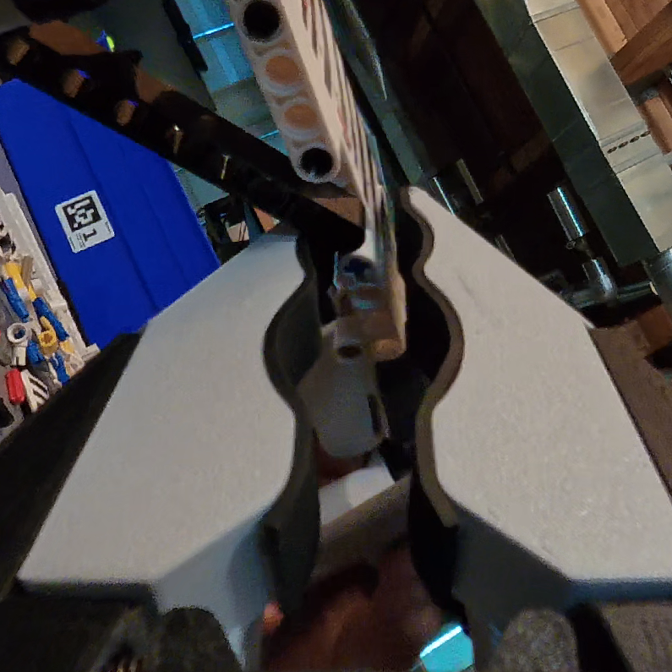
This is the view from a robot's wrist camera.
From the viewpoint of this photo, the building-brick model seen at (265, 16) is 3.7 in away.
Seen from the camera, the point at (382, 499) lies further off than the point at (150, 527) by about 4.1 in.
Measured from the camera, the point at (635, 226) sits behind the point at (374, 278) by 105.2 in.
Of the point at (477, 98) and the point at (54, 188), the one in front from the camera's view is the point at (54, 188).
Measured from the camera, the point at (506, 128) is 169.2 in away.
